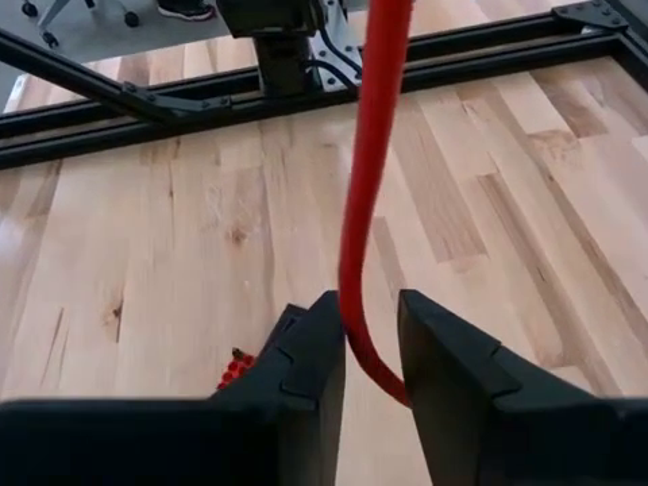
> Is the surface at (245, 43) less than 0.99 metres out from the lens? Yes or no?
yes
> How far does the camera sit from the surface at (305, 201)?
Roughly 0.413 metres from the viewpoint.
